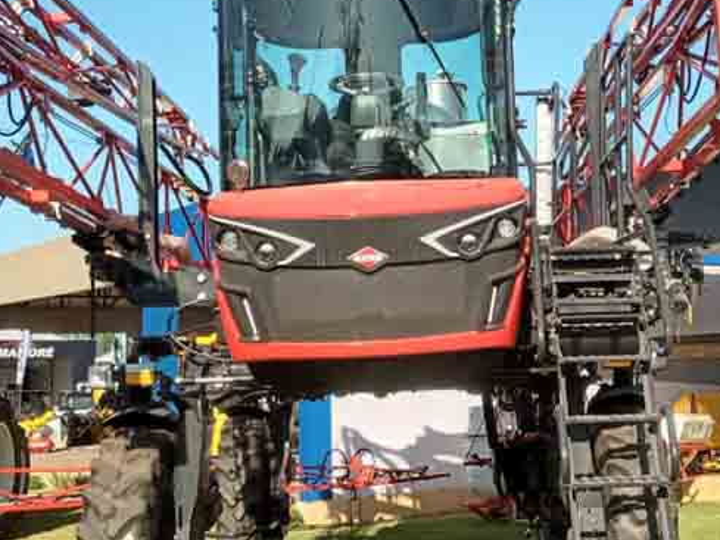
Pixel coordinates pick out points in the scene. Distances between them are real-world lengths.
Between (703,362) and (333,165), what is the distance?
13.2 metres

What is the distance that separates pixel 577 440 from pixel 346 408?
9510mm

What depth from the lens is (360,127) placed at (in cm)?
588

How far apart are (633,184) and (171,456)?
3137 mm

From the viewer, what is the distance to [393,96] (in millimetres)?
5897

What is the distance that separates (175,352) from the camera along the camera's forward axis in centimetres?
627

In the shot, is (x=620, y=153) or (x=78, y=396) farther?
(x=78, y=396)

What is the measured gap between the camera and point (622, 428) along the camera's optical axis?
5463mm

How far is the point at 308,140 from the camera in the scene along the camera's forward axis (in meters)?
5.94

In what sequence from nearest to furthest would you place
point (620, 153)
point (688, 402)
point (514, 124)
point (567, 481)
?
point (567, 481)
point (514, 124)
point (620, 153)
point (688, 402)

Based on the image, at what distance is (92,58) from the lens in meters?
8.18

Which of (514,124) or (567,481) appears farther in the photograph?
(514,124)

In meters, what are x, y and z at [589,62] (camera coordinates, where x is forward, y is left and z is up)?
(6.75, -1.32, 1.20)

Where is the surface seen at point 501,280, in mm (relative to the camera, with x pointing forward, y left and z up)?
(5634, -677, -48)

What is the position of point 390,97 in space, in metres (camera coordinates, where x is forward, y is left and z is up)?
(5.89, -0.16, 0.87)

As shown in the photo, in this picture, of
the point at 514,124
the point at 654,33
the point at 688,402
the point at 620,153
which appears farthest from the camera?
the point at 688,402

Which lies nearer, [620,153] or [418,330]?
[418,330]

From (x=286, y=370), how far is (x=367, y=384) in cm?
47

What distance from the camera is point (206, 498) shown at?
20.3 feet

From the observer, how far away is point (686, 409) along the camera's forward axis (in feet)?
51.4

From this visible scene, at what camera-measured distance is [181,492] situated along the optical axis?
19.4 ft

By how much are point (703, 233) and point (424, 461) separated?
4900 mm

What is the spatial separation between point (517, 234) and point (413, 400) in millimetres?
9409
